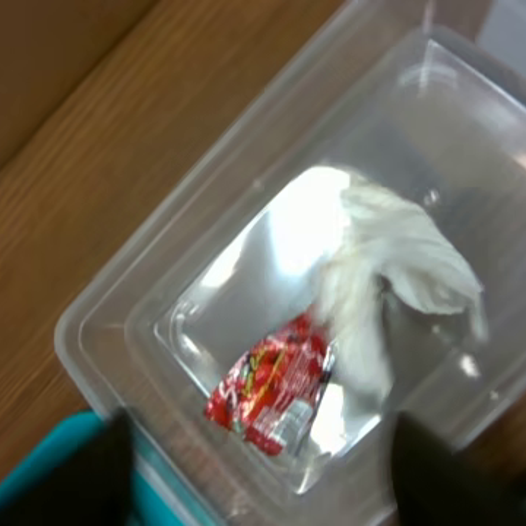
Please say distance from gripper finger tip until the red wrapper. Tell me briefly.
Estimated at 0.189 meters.
